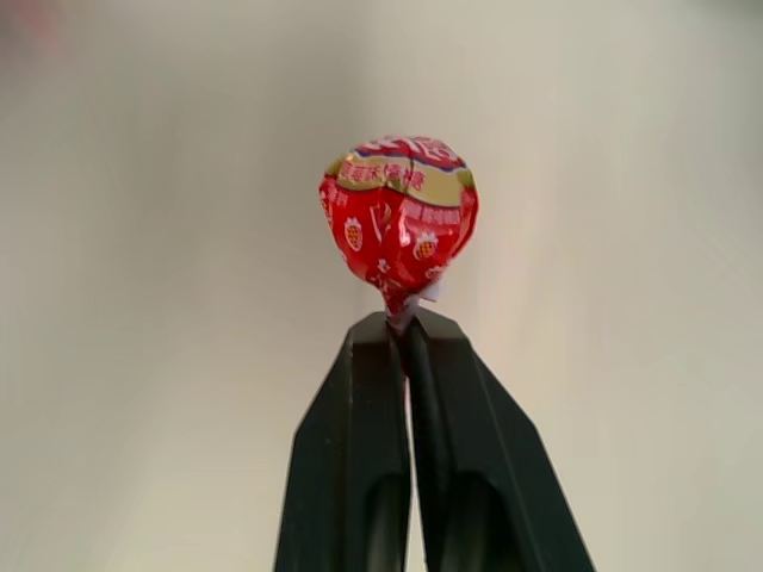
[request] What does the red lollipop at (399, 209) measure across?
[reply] approximately 28 millimetres
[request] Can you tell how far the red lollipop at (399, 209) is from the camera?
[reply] approximately 81 millimetres
